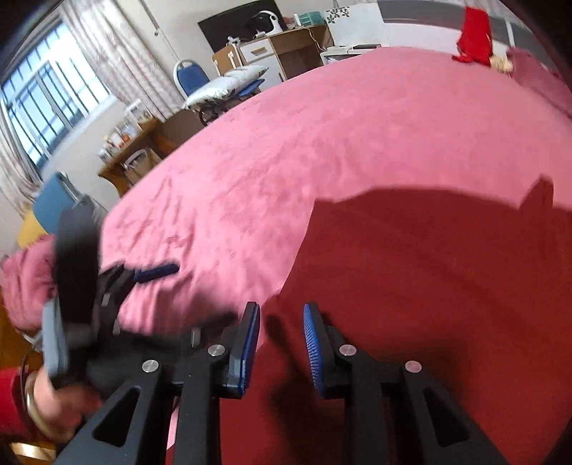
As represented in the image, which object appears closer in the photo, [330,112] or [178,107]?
[330,112]

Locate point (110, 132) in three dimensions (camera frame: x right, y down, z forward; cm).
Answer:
(-133.1, -91.7, 117.5)

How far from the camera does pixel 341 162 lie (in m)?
0.200

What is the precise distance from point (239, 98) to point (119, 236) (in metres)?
0.972

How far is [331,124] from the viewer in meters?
0.255

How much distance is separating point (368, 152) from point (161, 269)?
0.233 meters

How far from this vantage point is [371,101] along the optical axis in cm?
26.7

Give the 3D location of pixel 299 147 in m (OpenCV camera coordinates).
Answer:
(0.022, -0.121, 0.245)

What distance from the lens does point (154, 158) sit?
115.6 cm

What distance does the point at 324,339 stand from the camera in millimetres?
83

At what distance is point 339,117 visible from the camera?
0.260m

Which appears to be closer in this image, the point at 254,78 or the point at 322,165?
the point at 322,165

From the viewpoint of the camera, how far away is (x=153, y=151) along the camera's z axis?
3.766 ft

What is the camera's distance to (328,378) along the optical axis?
0.065 metres

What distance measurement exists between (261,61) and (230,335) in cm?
178.1

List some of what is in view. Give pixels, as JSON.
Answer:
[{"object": "cloth", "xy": [429, 272]}]

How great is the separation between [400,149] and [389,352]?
184 mm

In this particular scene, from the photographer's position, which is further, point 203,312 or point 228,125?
point 228,125
